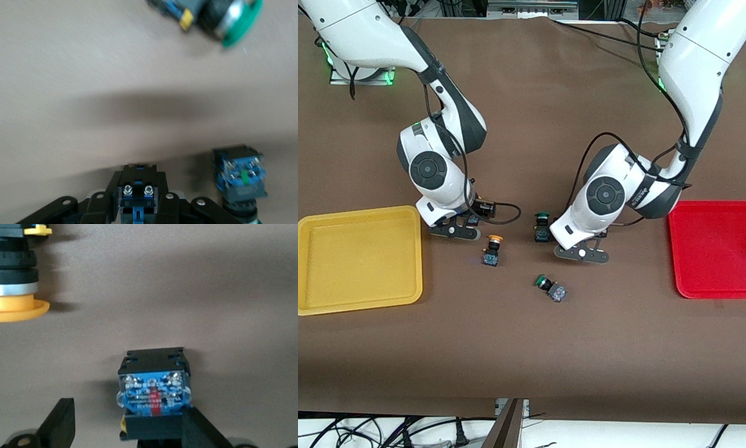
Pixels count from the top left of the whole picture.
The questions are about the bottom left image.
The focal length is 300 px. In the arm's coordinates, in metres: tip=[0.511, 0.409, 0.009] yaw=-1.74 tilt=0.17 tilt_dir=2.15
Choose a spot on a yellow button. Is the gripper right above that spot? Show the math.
Yellow button: pixel (153, 404)
Where the gripper would land: (132, 413)
Offset right in the picture ≈ 0.014 m
Offset up in the picture ≈ 0.018 m
Picture right, in the arm's axes = (cos(yaw), sin(yaw)) = (cos(-1.74), sin(-1.74)) = (-0.168, -0.986)
Picture up, in the arm's axes = (-sin(yaw), cos(yaw)) = (0.986, -0.168)
Move = offset right × picture right + offset up × picture up = 0.014 × (-0.168, -0.986) + 0.018 × (0.986, -0.168) = (0.015, -0.017) m
Target = tip + move = (0.511, 0.409) + (0.015, -0.017) = (0.526, 0.392) m
Distance to move = √(0.015² + (-0.017)²) = 0.023 m
Lined up (within 0.02 m)? 0.023 ≥ 0.02, so no
